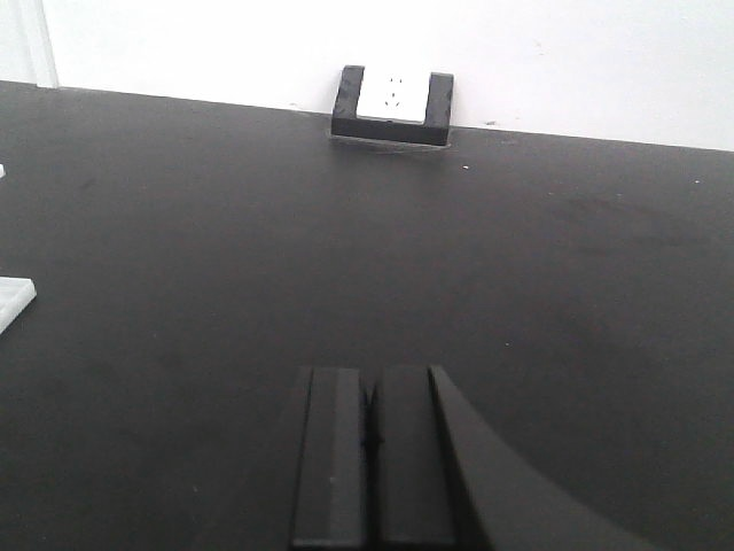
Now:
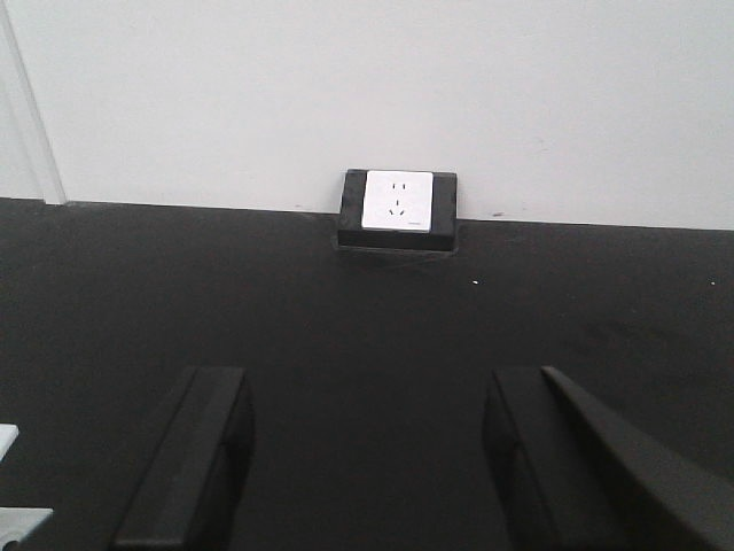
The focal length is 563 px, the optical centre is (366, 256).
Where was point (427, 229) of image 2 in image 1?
[421, 120]
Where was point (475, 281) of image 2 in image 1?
[466, 167]
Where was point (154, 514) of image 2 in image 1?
on the gripper
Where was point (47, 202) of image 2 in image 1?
[40, 86]
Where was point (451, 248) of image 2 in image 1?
[443, 143]
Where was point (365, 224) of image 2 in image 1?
[359, 113]
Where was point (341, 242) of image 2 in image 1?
[334, 132]
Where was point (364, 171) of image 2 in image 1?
[361, 67]
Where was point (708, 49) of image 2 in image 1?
out of view
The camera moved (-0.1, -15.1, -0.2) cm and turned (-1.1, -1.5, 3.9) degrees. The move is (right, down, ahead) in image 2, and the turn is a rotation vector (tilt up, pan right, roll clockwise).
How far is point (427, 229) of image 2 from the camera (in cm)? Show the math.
Same point in image 1: (421, 120)
Lens distortion: small
Corrected for the turn = (421, 120) rotated by (1.1, 1.5, -3.9) degrees = (426, 104)
Disparity in y = 104 - 229 = -125 px
Pixels from centre = 104 - 256 = -152 px
Depth = (focal length * move down - pixels from centre * move ahead) / disparity = (563 * (-15.1) - (-152) * (-0.2)) / (-125) = (-8501.3 - 30.4) / (-125) = -8531.7 / (-125) = 68.3 cm
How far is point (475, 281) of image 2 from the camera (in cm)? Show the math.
Same point in image 1: (466, 167)
Lens distortion: small
Corrected for the turn = (466, 167) rotated by (1.1, 1.5, -3.9) degrees = (475, 148)
Disparity in y = 148 - 281 = -133 px
Pixels from centre = 148 - 256 = -108 px
Depth = (focal length * move down - pixels from centre * move ahead) / disparity = (563 * (-15.1) - (-108) * (-0.2)) / (-133) = (-8501.3 - 21.6) / (-133) = -8522.9 / (-133) = 64.1 cm
